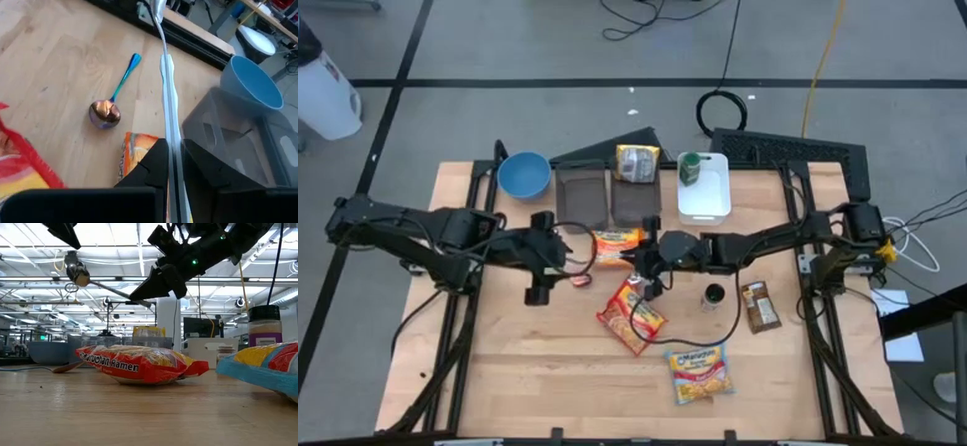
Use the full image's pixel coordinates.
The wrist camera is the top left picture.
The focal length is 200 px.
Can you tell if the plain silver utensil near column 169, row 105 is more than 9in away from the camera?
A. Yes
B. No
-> B. No
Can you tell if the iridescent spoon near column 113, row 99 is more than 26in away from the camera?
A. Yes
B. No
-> B. No
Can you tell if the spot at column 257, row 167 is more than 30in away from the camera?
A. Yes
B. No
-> B. No
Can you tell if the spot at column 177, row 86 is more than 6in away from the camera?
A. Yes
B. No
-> A. Yes
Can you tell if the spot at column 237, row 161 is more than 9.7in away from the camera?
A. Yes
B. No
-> A. Yes
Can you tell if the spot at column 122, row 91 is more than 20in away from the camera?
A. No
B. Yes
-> A. No
